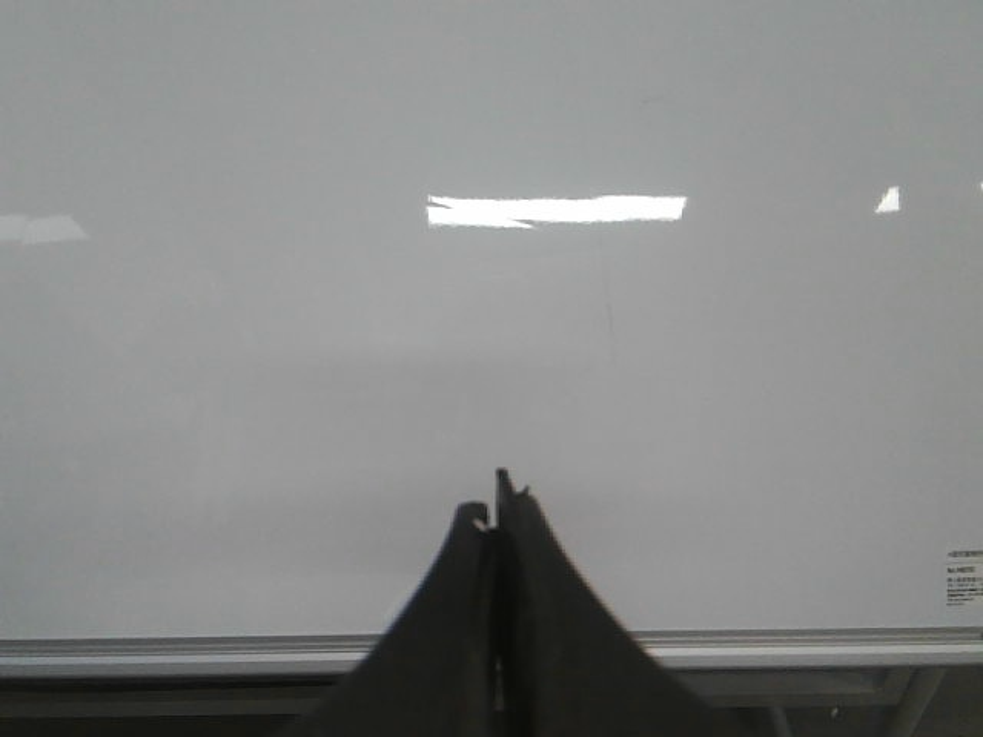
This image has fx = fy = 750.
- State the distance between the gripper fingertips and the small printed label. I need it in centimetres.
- 33.9 cm.
